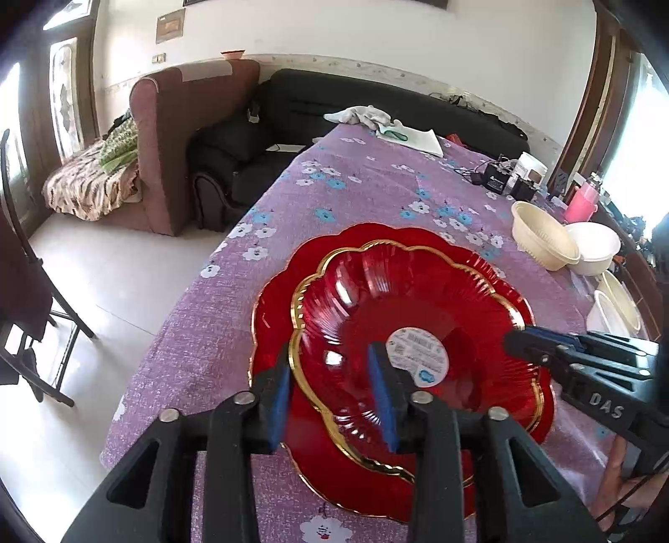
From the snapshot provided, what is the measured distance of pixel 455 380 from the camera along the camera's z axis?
0.468 ft

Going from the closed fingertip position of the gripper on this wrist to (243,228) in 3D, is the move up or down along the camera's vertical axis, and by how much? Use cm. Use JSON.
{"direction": "up", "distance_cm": 8.6}

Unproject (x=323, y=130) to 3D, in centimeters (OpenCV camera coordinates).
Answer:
(-5.5, -88.1, 132.2)

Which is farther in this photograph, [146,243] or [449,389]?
[146,243]

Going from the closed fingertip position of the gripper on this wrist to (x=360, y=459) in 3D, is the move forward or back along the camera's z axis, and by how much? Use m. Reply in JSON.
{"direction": "back", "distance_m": 0.053}

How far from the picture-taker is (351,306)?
154 mm

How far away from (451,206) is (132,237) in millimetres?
1686

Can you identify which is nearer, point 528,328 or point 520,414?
point 520,414

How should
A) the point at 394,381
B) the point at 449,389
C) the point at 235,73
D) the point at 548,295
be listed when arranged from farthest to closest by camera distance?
the point at 235,73 > the point at 548,295 > the point at 449,389 > the point at 394,381

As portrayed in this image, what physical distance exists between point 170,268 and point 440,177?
1260 mm

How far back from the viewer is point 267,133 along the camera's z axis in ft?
4.103

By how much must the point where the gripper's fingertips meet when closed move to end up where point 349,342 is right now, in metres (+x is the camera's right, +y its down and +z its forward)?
(0.009, 0.000, 0.010)

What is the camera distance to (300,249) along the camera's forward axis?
0.533 feet

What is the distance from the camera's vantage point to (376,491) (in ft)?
0.247

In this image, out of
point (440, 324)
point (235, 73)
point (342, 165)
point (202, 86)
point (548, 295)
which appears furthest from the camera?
point (235, 73)

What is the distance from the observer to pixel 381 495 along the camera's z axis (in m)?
0.075

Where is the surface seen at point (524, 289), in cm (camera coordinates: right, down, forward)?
(23.8, 1.0, 25.5)

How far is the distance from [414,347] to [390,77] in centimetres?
181.3

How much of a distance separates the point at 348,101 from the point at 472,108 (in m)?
0.852

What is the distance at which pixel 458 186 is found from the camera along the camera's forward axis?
0.423 m

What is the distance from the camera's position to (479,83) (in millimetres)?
1139

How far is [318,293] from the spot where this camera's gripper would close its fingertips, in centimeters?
3.1

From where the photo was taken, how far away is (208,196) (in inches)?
47.22

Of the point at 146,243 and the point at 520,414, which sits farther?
the point at 146,243

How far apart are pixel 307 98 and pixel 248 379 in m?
1.641

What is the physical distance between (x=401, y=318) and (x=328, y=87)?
1619mm

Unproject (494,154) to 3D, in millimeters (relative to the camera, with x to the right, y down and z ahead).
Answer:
(1032, -813, 1259)
